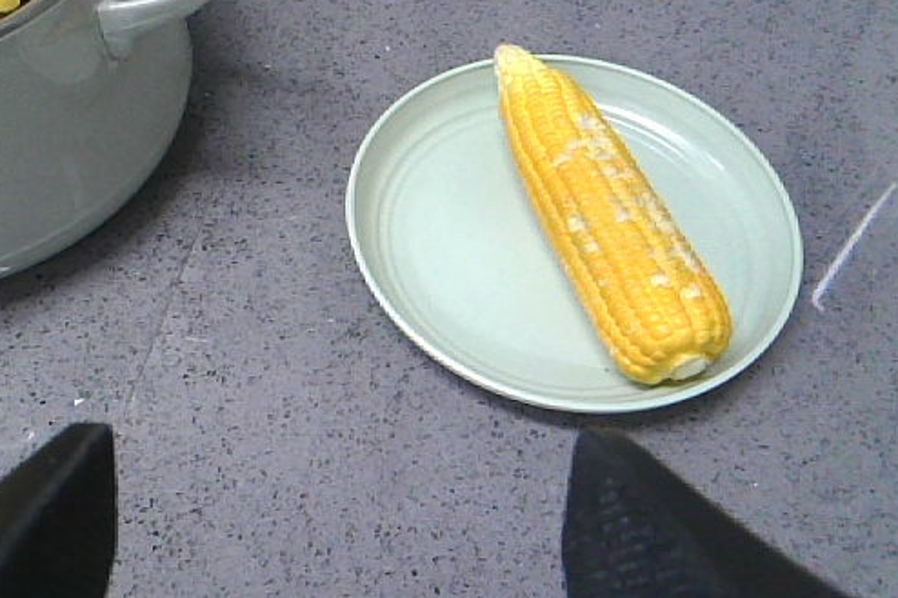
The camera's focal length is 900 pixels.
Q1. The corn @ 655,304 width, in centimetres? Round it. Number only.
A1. 5

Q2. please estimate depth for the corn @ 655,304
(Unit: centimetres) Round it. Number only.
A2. 34

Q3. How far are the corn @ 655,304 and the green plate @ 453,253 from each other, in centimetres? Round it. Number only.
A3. 10

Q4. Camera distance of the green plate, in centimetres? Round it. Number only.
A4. 41

